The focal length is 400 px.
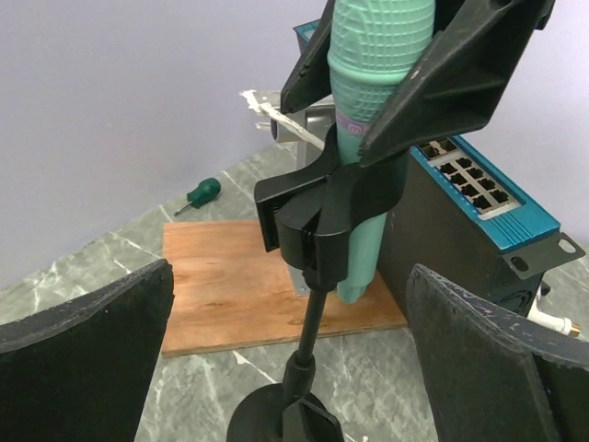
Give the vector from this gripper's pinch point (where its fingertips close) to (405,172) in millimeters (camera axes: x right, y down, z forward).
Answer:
(61, -44, 62)

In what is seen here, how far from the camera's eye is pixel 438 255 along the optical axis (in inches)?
13.06

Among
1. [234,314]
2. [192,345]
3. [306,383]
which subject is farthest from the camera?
[234,314]

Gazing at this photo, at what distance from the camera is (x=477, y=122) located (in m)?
0.192

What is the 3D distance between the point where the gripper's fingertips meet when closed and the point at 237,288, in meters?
0.393

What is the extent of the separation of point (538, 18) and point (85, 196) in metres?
0.542

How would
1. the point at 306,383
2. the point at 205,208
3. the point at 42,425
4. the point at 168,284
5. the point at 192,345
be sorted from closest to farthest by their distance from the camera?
the point at 42,425 → the point at 168,284 → the point at 306,383 → the point at 192,345 → the point at 205,208

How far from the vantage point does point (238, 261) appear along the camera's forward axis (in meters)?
0.566

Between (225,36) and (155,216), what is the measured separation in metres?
0.301

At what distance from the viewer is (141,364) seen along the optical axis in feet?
0.402

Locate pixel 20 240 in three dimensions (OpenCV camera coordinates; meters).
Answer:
(-0.336, 0.024, 0.493)

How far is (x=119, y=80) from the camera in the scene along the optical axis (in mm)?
511

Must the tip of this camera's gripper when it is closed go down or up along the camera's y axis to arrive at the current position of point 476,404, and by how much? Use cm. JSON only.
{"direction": "down", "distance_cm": 2.3}

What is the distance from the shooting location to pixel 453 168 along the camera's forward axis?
0.958ft

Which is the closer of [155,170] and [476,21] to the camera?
[476,21]

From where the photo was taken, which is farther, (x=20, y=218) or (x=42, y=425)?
(x=20, y=218)

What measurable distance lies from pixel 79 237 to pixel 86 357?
529 millimetres

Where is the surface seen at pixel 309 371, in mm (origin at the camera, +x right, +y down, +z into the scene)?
(12, 116, 305)

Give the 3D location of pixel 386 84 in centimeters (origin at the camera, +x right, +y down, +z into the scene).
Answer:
(3.8, -5.7, 16.4)

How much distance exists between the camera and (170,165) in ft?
2.121

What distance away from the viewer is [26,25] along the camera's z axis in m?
0.400

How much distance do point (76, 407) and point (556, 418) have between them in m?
0.094

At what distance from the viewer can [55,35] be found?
16.80 inches

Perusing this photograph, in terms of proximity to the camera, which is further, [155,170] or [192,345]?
[155,170]

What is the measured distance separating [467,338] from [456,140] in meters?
0.255

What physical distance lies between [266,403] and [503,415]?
0.380 metres

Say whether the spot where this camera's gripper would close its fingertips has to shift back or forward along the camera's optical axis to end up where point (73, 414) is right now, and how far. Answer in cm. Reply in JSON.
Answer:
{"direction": "back", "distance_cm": 6.2}
